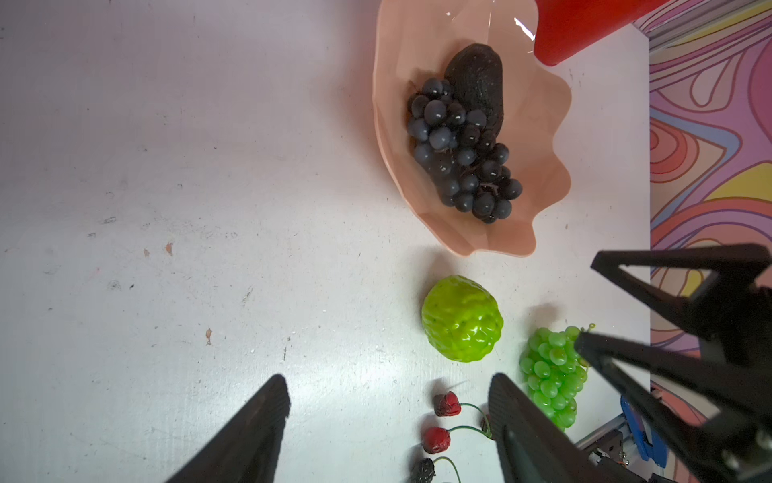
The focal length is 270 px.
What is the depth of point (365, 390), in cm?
25.6
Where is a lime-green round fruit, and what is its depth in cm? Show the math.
Pixel: (462, 319)
Edge pixels: (438, 350), (484, 289)
Size in pixels = √((484 - 438)² + (350 - 289)²) = 76 px
Real size ≈ 6.8 cm
Distance = focal length × real size / size in pixels = 270 × 6.8 / 76 = 24.2 cm
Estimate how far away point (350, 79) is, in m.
0.248
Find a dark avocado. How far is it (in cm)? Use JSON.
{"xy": [473, 73], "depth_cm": 24.8}
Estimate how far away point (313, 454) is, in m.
0.232
